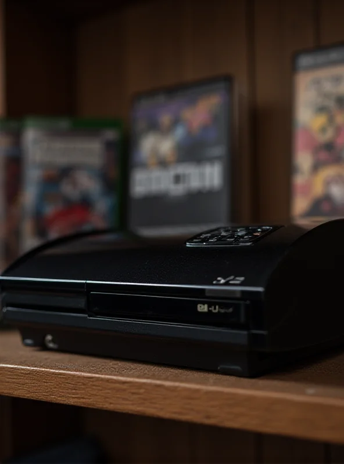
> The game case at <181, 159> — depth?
1186 mm
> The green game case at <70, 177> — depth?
1262 mm
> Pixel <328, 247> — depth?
847 mm
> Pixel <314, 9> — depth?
1128 mm
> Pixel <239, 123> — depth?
1154 mm
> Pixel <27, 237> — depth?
1240 mm
